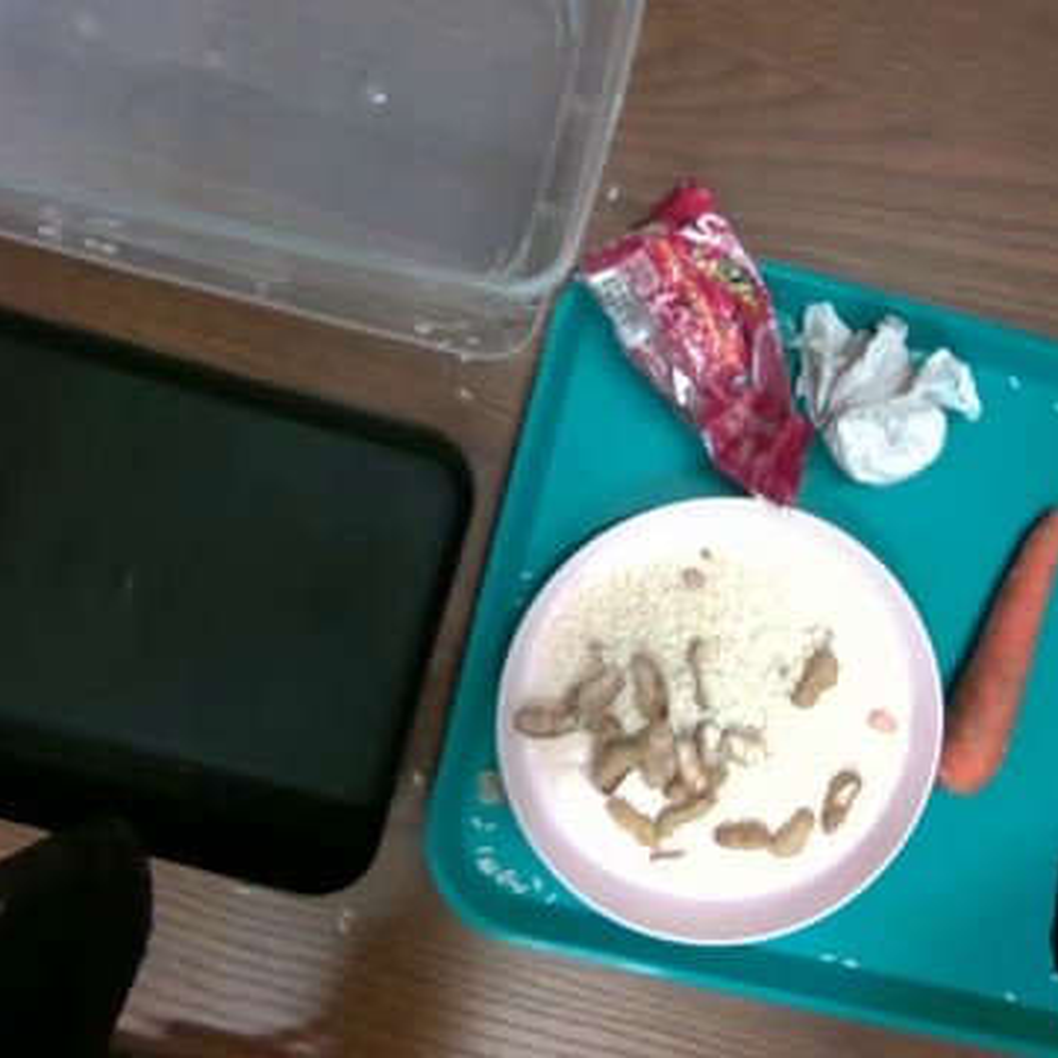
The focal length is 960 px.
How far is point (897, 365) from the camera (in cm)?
39.2
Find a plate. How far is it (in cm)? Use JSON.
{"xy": [736, 897], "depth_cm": 40.7}
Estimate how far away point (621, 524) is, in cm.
38.6
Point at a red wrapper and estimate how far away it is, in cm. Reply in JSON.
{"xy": [677, 289], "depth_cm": 38.5}
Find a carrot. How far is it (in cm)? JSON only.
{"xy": [985, 709], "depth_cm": 39.7}
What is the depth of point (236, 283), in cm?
39.3
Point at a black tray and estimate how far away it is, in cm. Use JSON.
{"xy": [63, 542], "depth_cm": 39.4}
